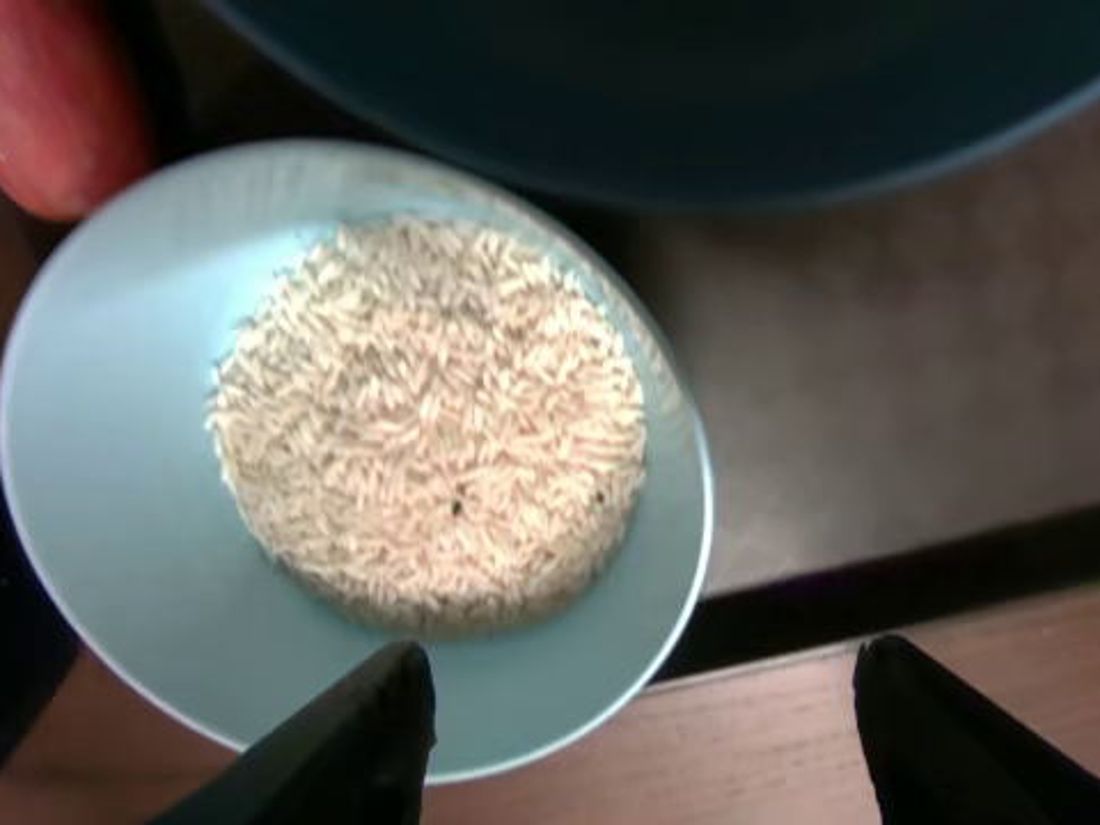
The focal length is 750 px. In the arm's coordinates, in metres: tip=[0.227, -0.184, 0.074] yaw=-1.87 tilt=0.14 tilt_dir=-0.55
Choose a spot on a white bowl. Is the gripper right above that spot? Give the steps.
White bowl: pixel (92, 459)
Spot straight below the gripper: (630, 475)
Gap right in the picture ≈ -0.097 m
Gap up in the picture ≈ 0.011 m
Picture right, in the arm's axes = (cos(yaw), sin(yaw)) = (cos(-1.87), sin(-1.87)) = (-0.295, -0.956)
Picture up, in the arm's axes = (-sin(yaw), cos(yaw)) = (0.956, -0.295)
Move = gap right · picture right + gap up · picture up = -0.097 · (-0.295, -0.956) + 0.011 · (0.956, -0.295) = (0.039, 0.089) m
Target = tip + move = (0.227, -0.184) + (0.039, 0.089) = (0.266, -0.095) m
Distance to move = √(0.039² + 0.089²) = 0.097 m
Lined up (within 0.02 m)? 0.097 ≥ 0.02, so no
